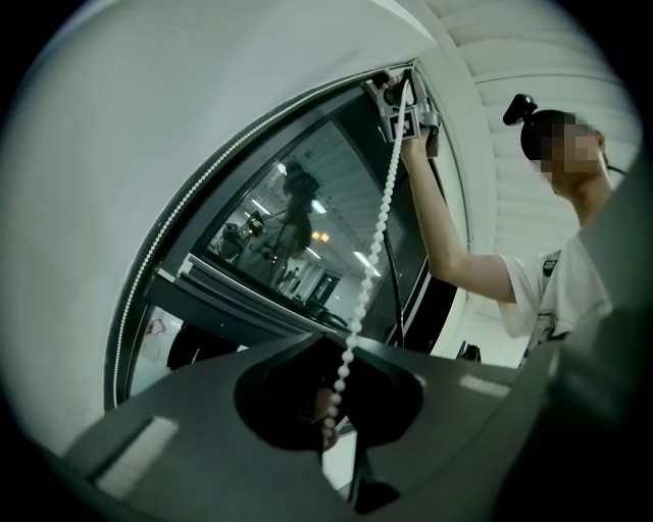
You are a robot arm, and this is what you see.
Tell me how much more distant pixel [330, 274] is than pixel [231, 235]. Answer in meters. Return JSON.
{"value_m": 0.154}

camera to pixel [214, 179] distance pls
Answer in meters. Return JSON.
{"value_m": 0.196}

Which is the more faraway one, pixel [209, 171] or pixel [315, 149]? Return JSON.
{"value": "pixel [315, 149]"}

Is pixel [233, 154] located more distant from the camera compared to pixel [303, 157]? Return JSON.
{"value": false}

Next, the distance between pixel [330, 274] and pixel [231, 235]. Answer in meters. Return JSON.
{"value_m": 0.255}

Find the distance between pixel [209, 171] and pixel [214, 179]. Answer in meters. Return JSON.
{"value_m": 0.017}

What is the true 3D distance from pixel [233, 154] to pixel [315, 149]? Answer in meters. Return JSON.
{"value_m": 0.200}

